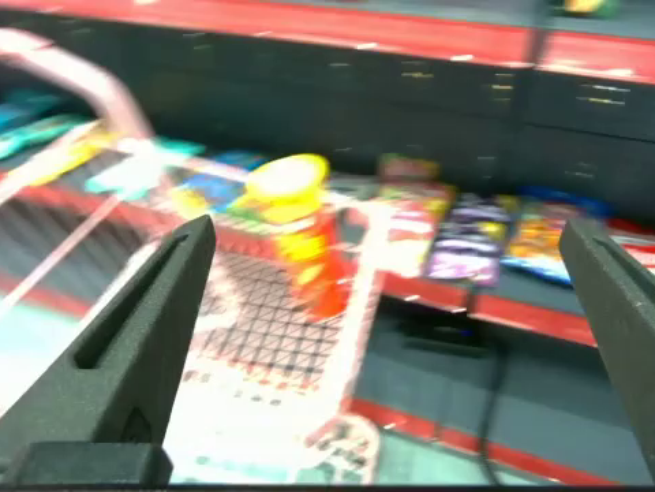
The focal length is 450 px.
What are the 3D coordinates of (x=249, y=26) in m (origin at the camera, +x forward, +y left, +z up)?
(0.592, 0.101, 0.287)

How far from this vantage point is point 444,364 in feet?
3.50

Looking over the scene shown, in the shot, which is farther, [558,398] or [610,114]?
[558,398]

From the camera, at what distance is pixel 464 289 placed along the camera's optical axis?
0.73 metres

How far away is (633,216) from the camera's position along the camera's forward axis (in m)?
0.85

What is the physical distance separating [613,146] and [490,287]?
364 millimetres

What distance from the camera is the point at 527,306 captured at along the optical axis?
70.6 centimetres

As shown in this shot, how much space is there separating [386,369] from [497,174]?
52.6cm

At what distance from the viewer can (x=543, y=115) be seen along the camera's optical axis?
0.80 meters

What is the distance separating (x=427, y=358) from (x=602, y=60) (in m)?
0.79

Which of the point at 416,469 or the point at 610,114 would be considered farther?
the point at 416,469

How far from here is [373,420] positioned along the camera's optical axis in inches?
40.86

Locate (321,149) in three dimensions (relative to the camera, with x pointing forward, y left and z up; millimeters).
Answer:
(1032, 11, 221)

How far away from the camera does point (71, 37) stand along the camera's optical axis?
1095mm

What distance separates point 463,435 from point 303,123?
78.8 cm

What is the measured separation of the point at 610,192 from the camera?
0.84 m

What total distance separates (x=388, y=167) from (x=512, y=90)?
11.99 inches

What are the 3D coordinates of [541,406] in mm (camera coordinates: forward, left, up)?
(984, -498, -374)

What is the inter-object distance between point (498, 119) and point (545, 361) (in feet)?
2.00

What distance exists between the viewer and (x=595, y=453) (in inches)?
35.86
